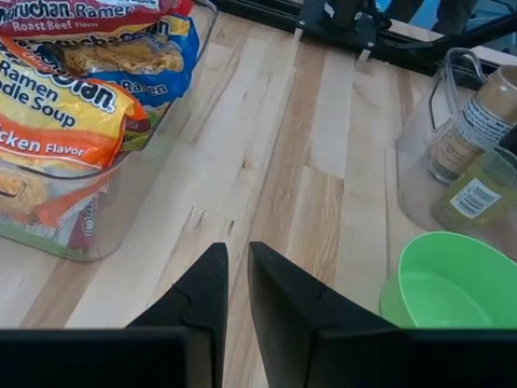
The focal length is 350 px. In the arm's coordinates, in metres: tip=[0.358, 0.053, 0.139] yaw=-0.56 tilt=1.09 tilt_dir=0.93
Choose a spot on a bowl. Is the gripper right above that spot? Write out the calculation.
Bowl: pixel (450, 285)
Where the gripper would land: (193, 385)
Offset right in the image ~ 0.220 m
Offset up in the image ~ 0.085 m
Image right, in the arm's axes = (cos(yaw), sin(yaw)) = (cos(-0.56), sin(-0.56)) = (0.847, -0.531)
Image up, in the arm's axes = (-sin(yaw), cos(yaw)) = (0.531, 0.847)
Move = offset right * image right + offset up * image up = 0.220 * (0.847, -0.531) + 0.085 * (0.531, 0.847) = (0.231, -0.045) m
Target = tip + move = (0.358, 0.053) + (0.231, -0.045) = (0.589, 0.008) m
Length of the move = sqrt(0.231**2 + (-0.045)**2) = 0.235 m
Lined up (within 0.02 m)? 0.235 >= 0.02, so no
